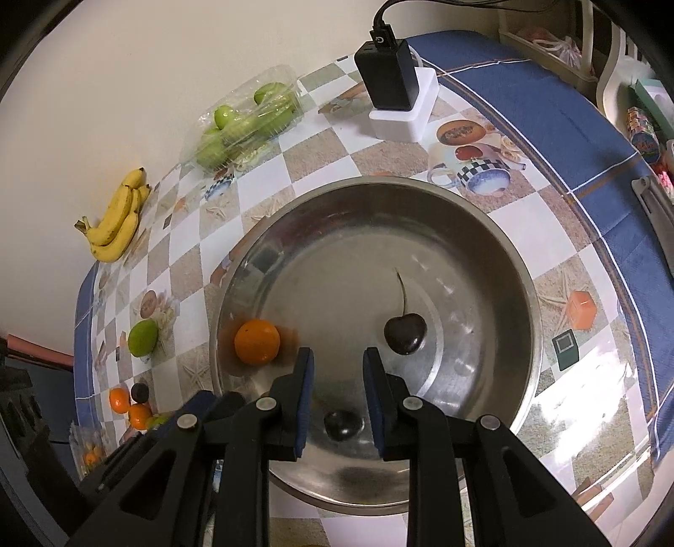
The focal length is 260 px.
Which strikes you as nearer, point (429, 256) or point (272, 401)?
point (272, 401)

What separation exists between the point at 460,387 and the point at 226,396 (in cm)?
14.5

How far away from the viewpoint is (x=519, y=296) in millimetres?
123

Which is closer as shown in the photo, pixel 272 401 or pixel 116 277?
pixel 272 401

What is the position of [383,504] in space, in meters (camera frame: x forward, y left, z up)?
(0.114, -0.029, -0.130)

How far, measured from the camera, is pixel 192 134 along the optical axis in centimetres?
30.1

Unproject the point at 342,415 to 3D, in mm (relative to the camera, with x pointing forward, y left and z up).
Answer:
(149, -4, -80)

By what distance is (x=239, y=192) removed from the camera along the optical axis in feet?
0.901

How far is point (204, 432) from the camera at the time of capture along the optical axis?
0.067 metres

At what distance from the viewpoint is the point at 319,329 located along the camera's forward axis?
7.57 inches

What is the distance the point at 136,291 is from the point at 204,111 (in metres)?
0.325

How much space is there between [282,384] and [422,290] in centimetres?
11.8

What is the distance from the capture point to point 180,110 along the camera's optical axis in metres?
0.306

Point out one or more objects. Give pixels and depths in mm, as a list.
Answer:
- orange (257, 341): 178 mm
- dark round fruit (342, 425): 146 mm
- dark cherry (405, 333): 150 mm
- black adapter (388, 72): 149 mm

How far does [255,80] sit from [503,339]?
1.452 feet

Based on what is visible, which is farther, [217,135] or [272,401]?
[217,135]

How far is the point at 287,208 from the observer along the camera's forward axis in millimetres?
194

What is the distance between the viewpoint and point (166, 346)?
0.259 meters
